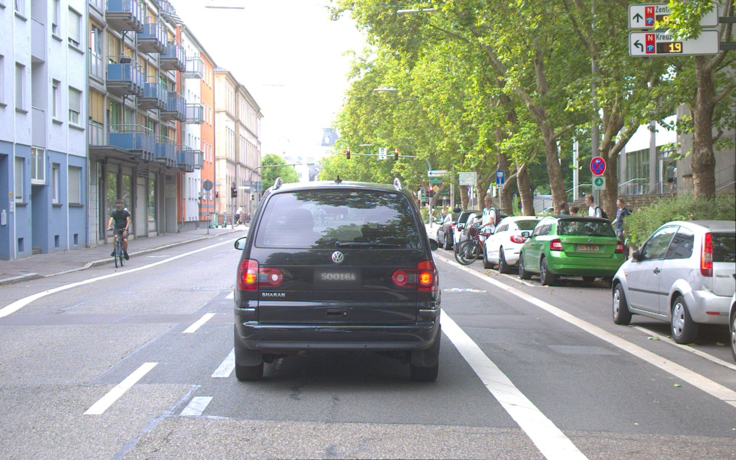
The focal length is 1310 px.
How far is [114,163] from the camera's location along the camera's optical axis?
174ft

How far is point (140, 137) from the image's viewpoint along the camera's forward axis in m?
53.5

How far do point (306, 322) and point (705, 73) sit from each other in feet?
81.0

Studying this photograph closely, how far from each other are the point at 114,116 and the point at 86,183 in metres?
6.47

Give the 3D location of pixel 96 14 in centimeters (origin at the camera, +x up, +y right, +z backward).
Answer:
(774, -993, -4852)

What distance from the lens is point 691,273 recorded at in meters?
15.4

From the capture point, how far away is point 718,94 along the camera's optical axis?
104 feet

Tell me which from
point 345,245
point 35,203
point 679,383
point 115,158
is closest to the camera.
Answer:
point 345,245

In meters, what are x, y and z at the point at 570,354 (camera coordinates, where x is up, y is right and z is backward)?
(-1.36, 2.17, -13.93)

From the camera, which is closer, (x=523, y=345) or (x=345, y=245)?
(x=345, y=245)

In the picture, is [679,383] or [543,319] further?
[543,319]

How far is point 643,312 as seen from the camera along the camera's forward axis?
17270 millimetres

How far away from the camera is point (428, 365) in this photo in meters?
10.6

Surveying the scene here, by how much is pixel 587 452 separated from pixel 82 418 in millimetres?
3572

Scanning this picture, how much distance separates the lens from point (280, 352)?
33.2 feet

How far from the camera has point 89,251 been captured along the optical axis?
4286 centimetres

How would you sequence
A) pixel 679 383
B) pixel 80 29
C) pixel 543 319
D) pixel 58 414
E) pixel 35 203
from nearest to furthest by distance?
pixel 58 414 < pixel 679 383 < pixel 543 319 < pixel 35 203 < pixel 80 29

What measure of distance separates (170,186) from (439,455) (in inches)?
2453

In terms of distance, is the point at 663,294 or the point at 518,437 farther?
the point at 663,294

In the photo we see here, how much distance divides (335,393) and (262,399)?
0.62 metres

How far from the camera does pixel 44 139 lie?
40382 mm

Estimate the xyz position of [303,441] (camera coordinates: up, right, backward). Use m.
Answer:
(-1.38, -0.40, -8.42)

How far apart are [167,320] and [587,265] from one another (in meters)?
11.4
